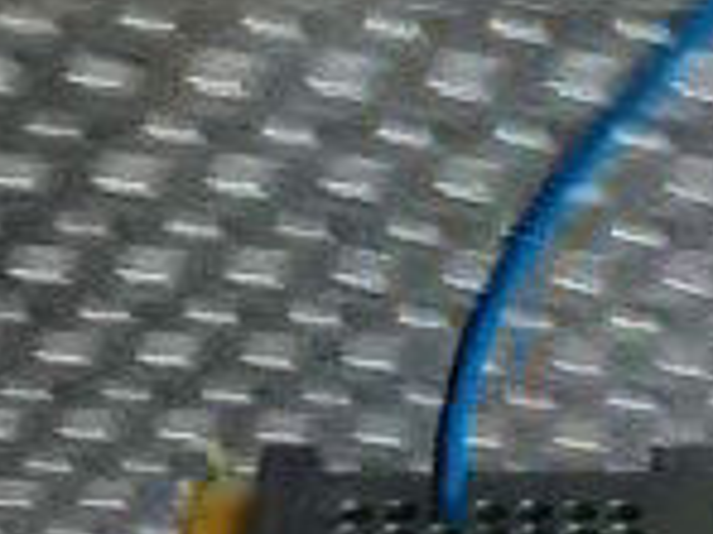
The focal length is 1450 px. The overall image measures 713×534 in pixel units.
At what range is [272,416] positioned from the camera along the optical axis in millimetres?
291

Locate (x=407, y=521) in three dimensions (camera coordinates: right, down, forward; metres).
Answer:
(0.004, 0.021, 0.117)

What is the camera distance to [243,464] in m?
0.299

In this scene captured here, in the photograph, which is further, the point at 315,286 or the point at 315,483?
the point at 315,286

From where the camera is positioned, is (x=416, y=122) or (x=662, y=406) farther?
(x=662, y=406)

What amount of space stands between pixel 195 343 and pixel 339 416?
0.106ft

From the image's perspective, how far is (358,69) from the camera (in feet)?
0.797

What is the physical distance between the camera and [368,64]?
0.242 m

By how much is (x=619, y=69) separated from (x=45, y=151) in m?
0.100

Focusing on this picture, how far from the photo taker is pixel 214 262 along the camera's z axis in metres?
0.270

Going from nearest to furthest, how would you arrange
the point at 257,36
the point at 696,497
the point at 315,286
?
the point at 696,497 → the point at 257,36 → the point at 315,286

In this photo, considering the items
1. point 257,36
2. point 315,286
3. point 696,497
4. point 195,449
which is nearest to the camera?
point 696,497

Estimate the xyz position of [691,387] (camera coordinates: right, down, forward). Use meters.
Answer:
(0.065, 0.023, 0.276)

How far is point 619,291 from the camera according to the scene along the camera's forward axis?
0.868ft

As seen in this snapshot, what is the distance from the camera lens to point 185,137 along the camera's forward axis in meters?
0.255

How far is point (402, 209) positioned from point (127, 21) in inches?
2.23

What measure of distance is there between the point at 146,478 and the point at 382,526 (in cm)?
19.6

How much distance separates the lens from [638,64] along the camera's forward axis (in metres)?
0.237

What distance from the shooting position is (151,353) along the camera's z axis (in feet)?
0.934

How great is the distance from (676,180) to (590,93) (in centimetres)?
2.3

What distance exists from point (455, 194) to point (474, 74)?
0.024 m

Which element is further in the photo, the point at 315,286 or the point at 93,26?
the point at 315,286

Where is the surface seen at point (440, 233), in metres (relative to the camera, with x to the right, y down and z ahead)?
(0.015, -0.006, 0.261)
